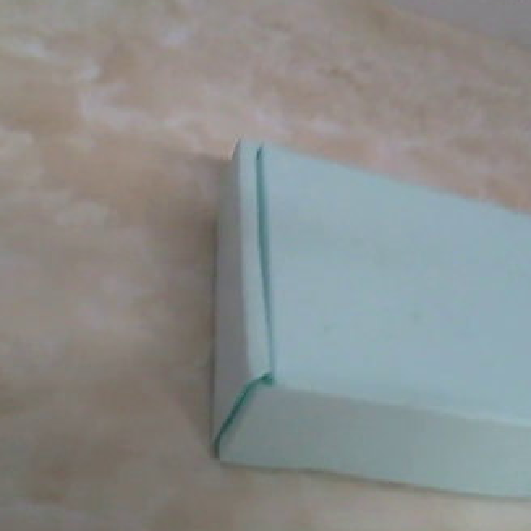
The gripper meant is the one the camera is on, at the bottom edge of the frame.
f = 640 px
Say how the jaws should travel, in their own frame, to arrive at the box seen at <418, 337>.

4.7 centimetres right, 2.6 centimetres down and 10.2 centimetres forward

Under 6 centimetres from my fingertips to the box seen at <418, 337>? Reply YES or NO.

NO

